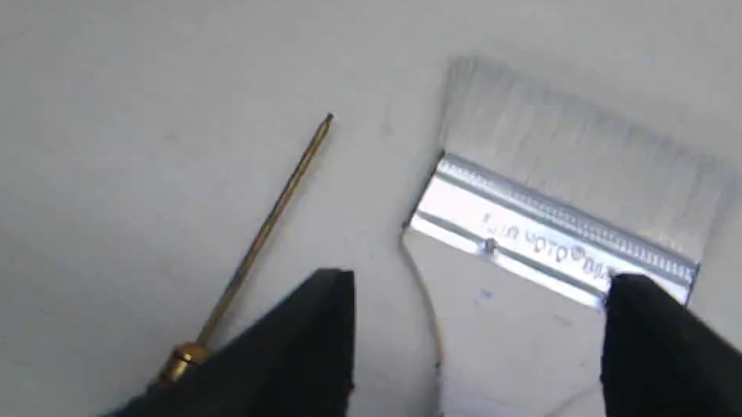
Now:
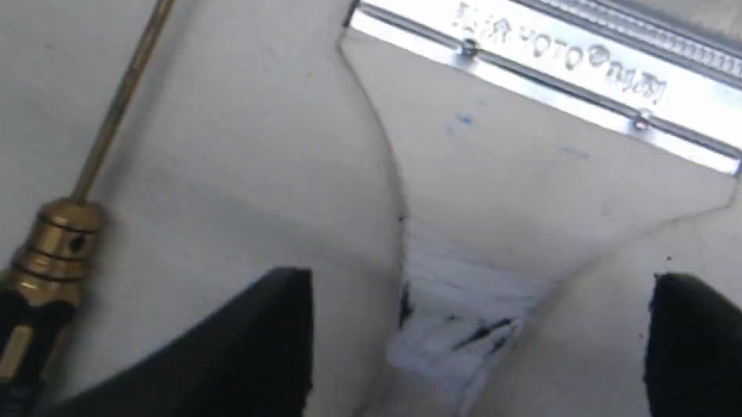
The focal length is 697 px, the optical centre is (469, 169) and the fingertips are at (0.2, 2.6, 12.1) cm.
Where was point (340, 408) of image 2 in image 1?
out of view
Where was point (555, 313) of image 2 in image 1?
out of view
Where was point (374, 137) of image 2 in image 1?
[418, 303]
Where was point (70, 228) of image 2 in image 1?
[193, 362]
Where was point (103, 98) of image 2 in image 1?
[229, 269]
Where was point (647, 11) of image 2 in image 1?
[610, 225]
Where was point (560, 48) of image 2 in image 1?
[552, 247]
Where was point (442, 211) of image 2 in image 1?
[468, 360]
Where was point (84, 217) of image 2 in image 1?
[203, 356]
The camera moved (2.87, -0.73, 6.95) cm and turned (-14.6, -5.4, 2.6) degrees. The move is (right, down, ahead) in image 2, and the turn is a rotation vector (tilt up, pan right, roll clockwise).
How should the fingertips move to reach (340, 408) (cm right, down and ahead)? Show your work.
Match in image 1: out of view, so can't triangulate
Depth ≈ 15.9 cm
Right of the camera = (x - centre x) × depth / focal length = (340 - 469) × 15.9 / 697 = -2.9 cm
Down from the camera = (y - centre y) × depth / focal length = (408 - 169) × 15.9 / 697 = 5.5 cm
Offset = (right, down, depth) - fingertips = (-2.9, 5.5, 15.9) - (0.2, 2.6, 12.1) = (-3.1, 2.9, 3.8) cm
If I closed now, would that point be between the fingertips? no
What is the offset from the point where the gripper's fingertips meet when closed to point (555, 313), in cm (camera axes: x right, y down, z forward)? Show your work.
Match in image 1: out of view, so can't triangulate
Depth ≈ 15.9 cm
Right of the camera = (x - centre x) × depth / focal length = (555 - 469) × 15.9 / 697 = 2.0 cm
Down from the camera = (y - centre y) × depth / focal length = (313 - 169) × 15.9 / 697 = 3.3 cm
Offset = (right, down, depth) - fingertips = (2.0, 3.3, 15.9) - (0.2, 2.6, 12.1) = (1.8, 0.7, 3.8) cm
If I closed now, would that point be between the fingertips? no
